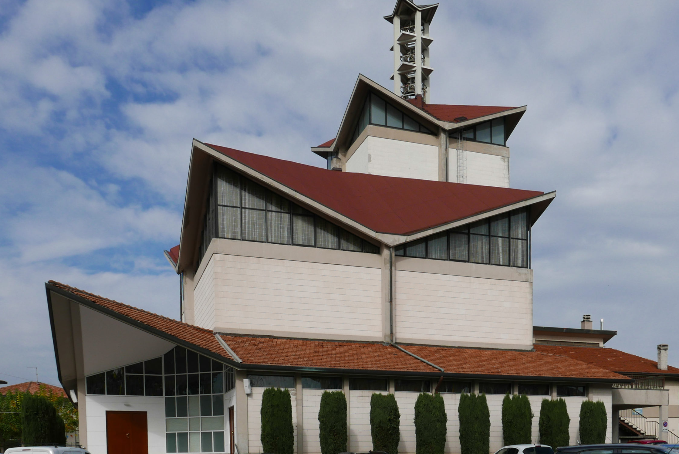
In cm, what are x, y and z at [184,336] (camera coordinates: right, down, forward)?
(-543, 383, 2514)

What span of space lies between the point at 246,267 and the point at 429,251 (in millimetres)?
8426

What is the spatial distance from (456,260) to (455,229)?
4.60 feet

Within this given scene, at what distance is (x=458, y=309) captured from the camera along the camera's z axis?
32.0 meters

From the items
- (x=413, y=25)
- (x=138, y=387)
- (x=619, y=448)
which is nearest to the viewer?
(x=619, y=448)

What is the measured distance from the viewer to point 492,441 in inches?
1105

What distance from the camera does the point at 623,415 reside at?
4506 cm

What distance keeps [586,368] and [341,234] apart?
39.8 feet

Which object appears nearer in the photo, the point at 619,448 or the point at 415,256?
the point at 619,448

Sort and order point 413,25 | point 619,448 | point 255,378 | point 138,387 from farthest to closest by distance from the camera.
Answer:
1. point 413,25
2. point 138,387
3. point 255,378
4. point 619,448

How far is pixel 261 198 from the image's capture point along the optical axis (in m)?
29.5

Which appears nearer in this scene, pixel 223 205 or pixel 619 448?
pixel 619 448

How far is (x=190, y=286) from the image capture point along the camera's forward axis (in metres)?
36.7

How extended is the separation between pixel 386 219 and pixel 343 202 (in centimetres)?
207

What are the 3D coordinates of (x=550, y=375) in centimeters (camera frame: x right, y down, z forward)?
(856, 600, 2922)

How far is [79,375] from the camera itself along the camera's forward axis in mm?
29419

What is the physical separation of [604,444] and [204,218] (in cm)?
2320

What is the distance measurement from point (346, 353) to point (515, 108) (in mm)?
22007

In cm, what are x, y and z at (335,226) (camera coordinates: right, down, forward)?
(-19, -3, 3046)

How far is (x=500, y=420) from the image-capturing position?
28496 mm

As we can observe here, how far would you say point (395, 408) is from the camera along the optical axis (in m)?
25.9

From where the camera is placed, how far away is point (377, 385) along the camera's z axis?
27.0 m
